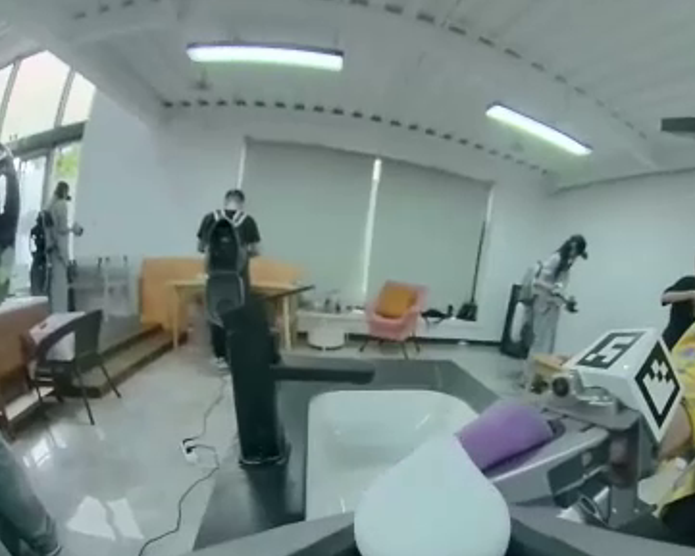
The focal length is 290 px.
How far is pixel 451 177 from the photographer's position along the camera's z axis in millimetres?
4316

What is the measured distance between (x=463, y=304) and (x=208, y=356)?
359.3cm

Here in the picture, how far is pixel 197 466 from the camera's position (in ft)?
4.261

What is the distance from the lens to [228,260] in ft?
8.477

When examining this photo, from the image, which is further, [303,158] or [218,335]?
[303,158]

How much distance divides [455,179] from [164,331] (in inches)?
171.27

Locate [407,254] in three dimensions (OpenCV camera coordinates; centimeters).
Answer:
(85.9, -35.7, 432.5)

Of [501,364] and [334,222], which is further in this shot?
[334,222]

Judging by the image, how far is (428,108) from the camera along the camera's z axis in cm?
334.2

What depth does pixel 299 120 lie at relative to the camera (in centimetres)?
396.6

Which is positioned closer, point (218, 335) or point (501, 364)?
point (218, 335)

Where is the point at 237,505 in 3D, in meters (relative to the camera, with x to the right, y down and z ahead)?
(-0.123, 0.211, 0.234)

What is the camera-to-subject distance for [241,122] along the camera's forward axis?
391.3 cm

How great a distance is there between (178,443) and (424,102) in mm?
3850

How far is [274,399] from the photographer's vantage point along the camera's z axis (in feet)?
0.969

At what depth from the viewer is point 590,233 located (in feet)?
10.709

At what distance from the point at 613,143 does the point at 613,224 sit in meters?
1.052
